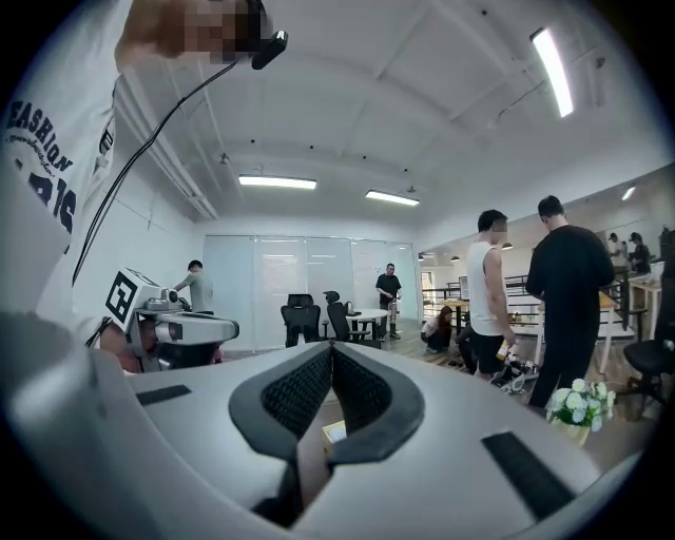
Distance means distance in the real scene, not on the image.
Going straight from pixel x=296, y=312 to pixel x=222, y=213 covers 2.9 meters.
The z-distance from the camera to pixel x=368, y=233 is 4.1 meters.
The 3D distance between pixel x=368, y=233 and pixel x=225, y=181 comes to 3.7 meters.
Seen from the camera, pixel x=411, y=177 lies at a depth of 3.4 meters.
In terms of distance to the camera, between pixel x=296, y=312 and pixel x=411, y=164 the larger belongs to pixel x=411, y=164.
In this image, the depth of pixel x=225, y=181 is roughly 2.9 meters.
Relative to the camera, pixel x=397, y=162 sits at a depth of 3.0 meters.
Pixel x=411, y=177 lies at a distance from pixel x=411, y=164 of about 0.4 meters.
